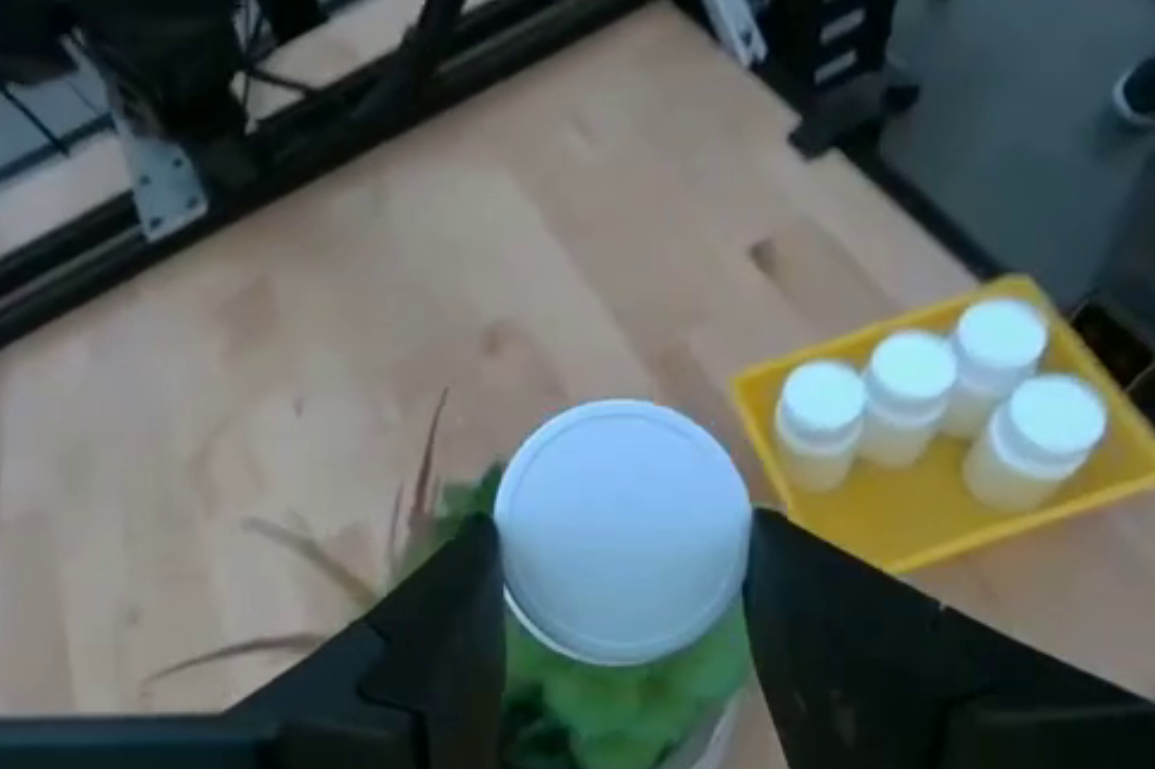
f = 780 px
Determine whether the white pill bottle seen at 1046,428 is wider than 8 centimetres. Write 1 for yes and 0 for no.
0
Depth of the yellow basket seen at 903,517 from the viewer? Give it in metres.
about 0.381 metres
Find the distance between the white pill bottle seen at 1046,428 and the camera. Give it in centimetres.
about 32.1 centimetres
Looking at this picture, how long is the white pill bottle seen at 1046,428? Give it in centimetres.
about 7.1 centimetres
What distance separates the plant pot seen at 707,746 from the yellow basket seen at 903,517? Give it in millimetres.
about 192 millimetres
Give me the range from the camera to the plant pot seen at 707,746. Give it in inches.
about 9.7 inches
